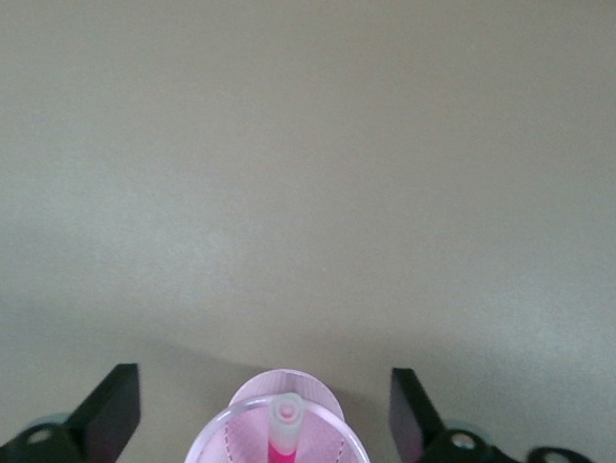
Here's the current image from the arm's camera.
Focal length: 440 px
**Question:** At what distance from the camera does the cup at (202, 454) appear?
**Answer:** 21.1 centimeters.

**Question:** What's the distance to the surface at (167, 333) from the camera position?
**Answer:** 29.7 centimeters.

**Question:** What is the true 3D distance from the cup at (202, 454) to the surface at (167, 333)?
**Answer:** 10.5 centimeters.

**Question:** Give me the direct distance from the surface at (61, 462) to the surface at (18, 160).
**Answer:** 29.3 centimeters.

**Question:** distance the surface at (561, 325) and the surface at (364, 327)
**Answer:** 13.5 centimeters.

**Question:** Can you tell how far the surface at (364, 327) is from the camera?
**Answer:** 30.0 centimeters.

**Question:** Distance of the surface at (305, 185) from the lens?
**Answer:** 31.2 centimeters.

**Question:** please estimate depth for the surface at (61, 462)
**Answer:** 9.0 centimeters.

